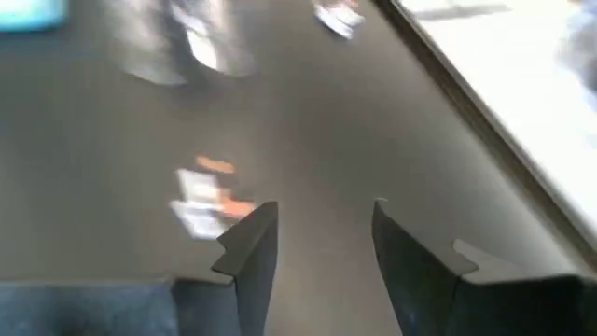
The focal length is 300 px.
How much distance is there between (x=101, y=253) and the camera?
0.855 feet

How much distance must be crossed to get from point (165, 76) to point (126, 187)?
15.5 cm

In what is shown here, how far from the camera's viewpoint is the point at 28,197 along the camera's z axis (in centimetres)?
27.3

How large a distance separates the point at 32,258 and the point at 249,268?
11.09 inches

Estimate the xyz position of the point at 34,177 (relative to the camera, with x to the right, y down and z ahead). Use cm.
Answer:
(-25.0, 1.1, 28.3)

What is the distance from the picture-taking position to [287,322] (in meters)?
0.263

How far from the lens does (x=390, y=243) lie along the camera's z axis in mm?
92

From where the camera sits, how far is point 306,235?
30.6 cm

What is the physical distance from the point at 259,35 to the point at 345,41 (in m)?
0.136

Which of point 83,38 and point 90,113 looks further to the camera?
point 83,38

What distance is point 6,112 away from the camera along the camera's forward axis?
31.1cm

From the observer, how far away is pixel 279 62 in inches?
16.75

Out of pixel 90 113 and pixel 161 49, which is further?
pixel 161 49

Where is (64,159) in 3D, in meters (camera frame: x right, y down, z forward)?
(-0.232, -0.007, 0.297)

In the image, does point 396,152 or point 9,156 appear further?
point 396,152

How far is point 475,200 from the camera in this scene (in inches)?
14.62

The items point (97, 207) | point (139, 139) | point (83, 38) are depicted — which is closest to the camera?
point (97, 207)

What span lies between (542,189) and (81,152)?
54.4 centimetres

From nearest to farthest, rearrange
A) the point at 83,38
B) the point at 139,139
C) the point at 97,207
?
the point at 97,207 → the point at 139,139 → the point at 83,38

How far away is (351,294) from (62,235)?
266 millimetres

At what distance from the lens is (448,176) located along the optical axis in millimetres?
381

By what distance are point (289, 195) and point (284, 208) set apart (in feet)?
0.053

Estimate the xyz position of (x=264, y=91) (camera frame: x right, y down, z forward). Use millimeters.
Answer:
(-43, -97, 392)
